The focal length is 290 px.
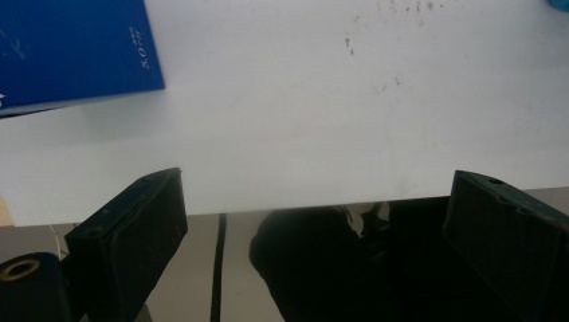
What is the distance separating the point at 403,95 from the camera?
0.916 ft

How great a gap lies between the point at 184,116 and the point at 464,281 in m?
0.443

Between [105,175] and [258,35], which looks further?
[105,175]

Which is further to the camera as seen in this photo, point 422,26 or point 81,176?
point 81,176

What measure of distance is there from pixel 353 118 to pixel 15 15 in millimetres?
250

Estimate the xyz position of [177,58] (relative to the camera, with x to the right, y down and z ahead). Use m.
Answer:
(-0.103, -0.099, 0.279)

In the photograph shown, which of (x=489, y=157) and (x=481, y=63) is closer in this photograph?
(x=481, y=63)

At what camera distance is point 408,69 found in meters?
0.271

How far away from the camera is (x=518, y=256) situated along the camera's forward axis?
2.64 inches

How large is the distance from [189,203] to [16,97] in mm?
204

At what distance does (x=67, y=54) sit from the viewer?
173 millimetres

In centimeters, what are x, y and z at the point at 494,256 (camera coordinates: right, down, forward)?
(5.4, 2.5, 7.5)

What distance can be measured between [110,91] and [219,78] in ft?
0.335

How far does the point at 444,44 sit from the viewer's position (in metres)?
0.263

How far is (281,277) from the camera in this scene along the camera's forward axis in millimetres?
416

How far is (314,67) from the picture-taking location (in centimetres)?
27.6

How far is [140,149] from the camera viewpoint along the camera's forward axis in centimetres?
31.1

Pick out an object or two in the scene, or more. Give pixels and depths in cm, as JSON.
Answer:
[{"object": "carton", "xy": [73, 50], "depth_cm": 17.7}]
